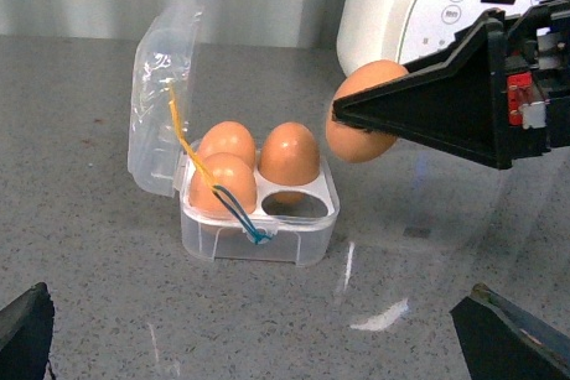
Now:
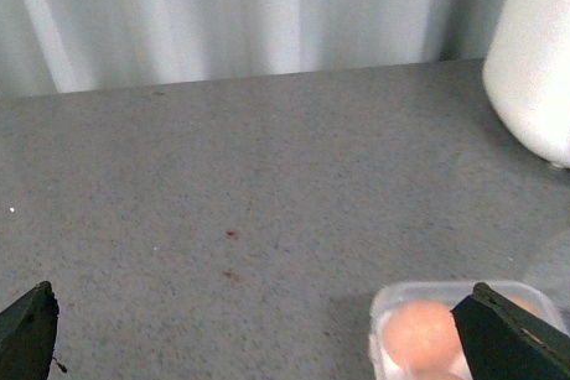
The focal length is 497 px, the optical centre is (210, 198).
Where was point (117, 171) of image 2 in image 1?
[11, 80]
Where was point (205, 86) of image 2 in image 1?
[111, 42]
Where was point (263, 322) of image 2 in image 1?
[107, 168]
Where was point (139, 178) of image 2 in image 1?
[29, 86]
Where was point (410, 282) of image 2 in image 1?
hidden
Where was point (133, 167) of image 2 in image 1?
[26, 80]
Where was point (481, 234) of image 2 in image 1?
hidden
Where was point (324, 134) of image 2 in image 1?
[202, 76]
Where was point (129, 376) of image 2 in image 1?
out of view
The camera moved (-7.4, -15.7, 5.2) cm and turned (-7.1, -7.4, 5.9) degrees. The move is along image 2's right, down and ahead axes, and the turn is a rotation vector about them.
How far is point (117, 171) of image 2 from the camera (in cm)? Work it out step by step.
Match in image 1: (11, 80)
Lens distortion: small
With the camera's turn undone = (11, 80) rotated by (7.1, 7.4, -5.9) degrees = (63, 37)
Parallax in y = 37 - 171 = -134 px
Pixels from centre = 37 - 198 = -161 px
Depth = (focal length * move down - pixels from centre * move ahead) / parallax = (497 * (-15.7) - (-161) * 5.2) / (-134) = (-7802.9 - (-837.2)) / (-134) = -6965.7 / (-134) = 52.0 cm
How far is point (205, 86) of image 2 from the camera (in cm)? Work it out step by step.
Match in image 1: (111, 42)
Lens distortion: small
With the camera's turn undone = (111, 42) rotated by (7.1, 7.4, -5.9) degrees = (154, -17)
Parallax in y = -17 - 86 = -103 px
Pixels from centre = -17 - 198 = -215 px
Depth = (focal length * move down - pixels from centre * move ahead) / parallax = (497 * (-15.7) - (-215) * 5.2) / (-103) = (-7802.9 - (-1118)) / (-103) = -6684.9 / (-103) = 64.9 cm
